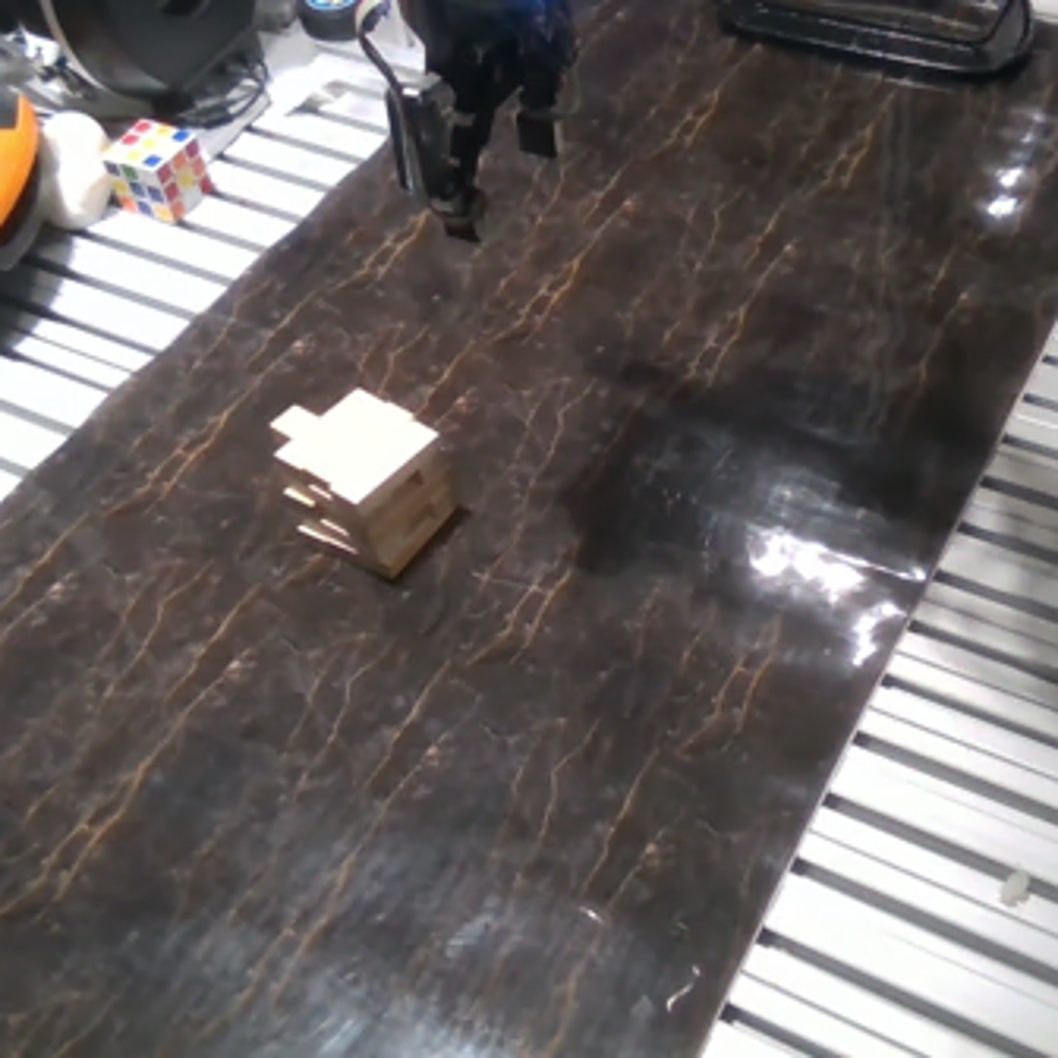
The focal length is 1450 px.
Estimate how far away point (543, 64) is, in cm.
79.8
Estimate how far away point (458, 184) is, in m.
0.768
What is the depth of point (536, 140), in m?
0.856
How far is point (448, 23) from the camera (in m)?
0.717
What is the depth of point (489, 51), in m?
0.757
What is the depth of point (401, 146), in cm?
74.3
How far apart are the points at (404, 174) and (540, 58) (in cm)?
10.5
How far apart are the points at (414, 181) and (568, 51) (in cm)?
13.6
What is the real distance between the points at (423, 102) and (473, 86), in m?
0.042
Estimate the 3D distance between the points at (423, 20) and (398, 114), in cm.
4.8
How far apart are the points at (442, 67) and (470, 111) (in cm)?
3.1
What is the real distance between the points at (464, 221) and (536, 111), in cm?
9.2
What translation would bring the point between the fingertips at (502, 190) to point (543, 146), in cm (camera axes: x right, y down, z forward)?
2.1, -3.0, 2.1
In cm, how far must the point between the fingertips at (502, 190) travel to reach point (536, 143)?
4.3
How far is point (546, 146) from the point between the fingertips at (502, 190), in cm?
4.3
